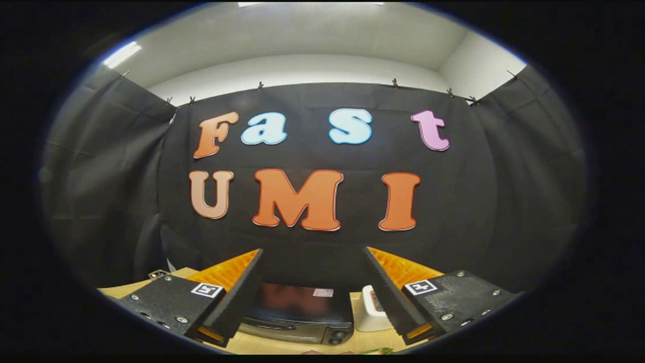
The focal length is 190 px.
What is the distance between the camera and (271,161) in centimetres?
72.3

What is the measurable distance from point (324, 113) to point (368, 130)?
197 mm

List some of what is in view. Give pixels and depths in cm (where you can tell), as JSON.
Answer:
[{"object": "glossy black toaster oven", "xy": [294, 314], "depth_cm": 49.0}, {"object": "pale wooden bench", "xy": [263, 344]}, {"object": "white boxy appliance", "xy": [371, 310]}]

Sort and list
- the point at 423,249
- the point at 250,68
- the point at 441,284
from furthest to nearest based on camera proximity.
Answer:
the point at 250,68, the point at 423,249, the point at 441,284

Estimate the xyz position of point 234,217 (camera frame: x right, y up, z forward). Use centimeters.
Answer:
(-36.2, -17.0, 71.1)

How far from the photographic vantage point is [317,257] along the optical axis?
67.6 centimetres

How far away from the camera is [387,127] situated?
70.9 centimetres

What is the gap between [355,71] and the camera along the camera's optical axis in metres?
1.548

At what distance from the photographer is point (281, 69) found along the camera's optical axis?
1.509 meters

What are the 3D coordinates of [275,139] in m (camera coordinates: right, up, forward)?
(-0.191, 0.199, 0.737)

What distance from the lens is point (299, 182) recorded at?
0.705 metres

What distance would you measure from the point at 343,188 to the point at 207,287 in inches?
25.05

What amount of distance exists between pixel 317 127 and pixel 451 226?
2.464 ft

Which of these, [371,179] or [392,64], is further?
[392,64]

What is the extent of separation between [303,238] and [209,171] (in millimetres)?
540

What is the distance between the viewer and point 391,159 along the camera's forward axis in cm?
69.4

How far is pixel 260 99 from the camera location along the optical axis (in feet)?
2.514

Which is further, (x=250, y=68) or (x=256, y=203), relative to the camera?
(x=250, y=68)
